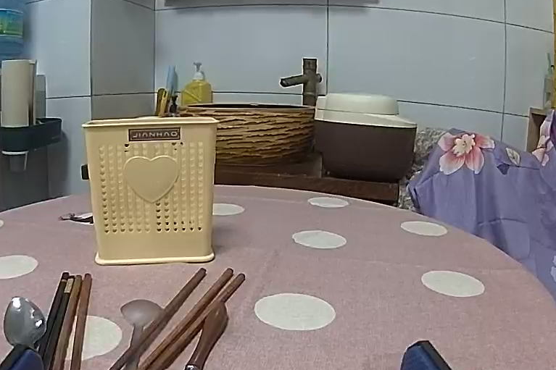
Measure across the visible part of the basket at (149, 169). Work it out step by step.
Physical size ≈ 12.9 cm
Edges: (90, 192), (212, 188)
Size in pixels = √((212 − 90)² + (192 − 188)²) = 122 px
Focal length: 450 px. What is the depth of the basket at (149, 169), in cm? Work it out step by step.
Depth = focal length × physical size / size in pixels = 450 × 12.9 / 122 = 47.6 cm
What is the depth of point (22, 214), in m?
0.667
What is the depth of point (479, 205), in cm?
81.9
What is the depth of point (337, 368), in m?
0.298
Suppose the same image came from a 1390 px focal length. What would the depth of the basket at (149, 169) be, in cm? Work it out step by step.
Depth = focal length × physical size / size in pixels = 1390 × 12.9 / 122 = 147.0 cm
